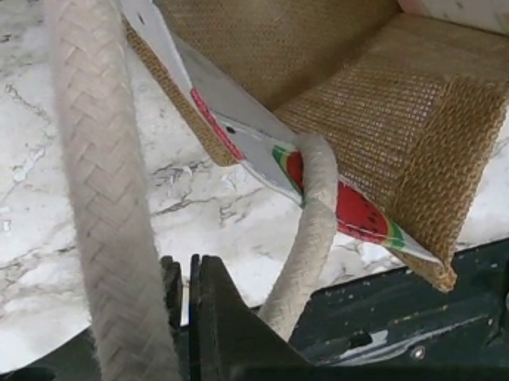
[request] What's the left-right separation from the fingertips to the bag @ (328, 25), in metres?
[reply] 0.068 metres right.
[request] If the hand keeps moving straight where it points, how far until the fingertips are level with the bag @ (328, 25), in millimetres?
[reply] Looks like 178 millimetres.
